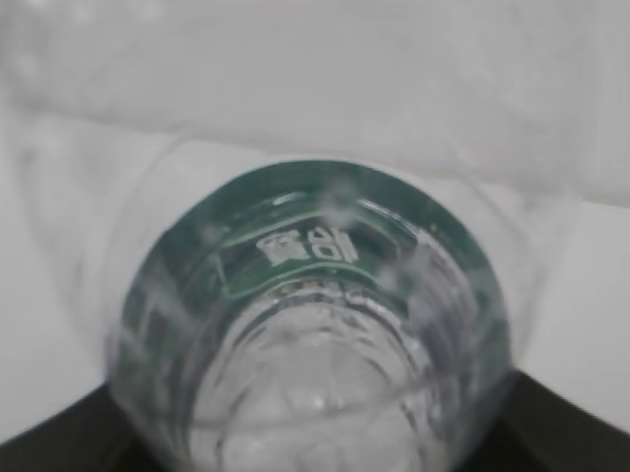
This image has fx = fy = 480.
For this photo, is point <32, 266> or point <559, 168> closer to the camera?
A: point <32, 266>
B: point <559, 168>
A: point <32, 266>
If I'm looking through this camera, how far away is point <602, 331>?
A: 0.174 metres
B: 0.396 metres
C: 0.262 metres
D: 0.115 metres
C: 0.262 metres
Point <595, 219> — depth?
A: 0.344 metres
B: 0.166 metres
A: 0.344 metres
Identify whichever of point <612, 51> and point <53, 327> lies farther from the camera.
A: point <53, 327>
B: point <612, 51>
B: point <612, 51>
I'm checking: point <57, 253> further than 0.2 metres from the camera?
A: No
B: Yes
B: Yes
